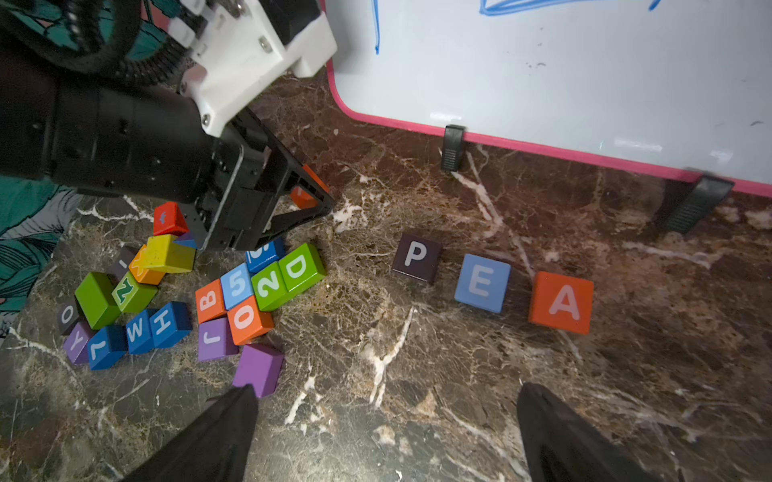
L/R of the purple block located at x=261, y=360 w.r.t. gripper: left
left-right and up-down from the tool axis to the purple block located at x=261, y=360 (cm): 9.6 left / 8.1 down
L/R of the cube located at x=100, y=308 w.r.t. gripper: left
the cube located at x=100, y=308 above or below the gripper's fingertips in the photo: above
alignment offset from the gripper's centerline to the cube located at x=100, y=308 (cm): 29.8 left / 9.2 down
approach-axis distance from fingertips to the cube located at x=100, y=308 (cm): 16.2
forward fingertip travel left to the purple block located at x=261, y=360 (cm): 9.0
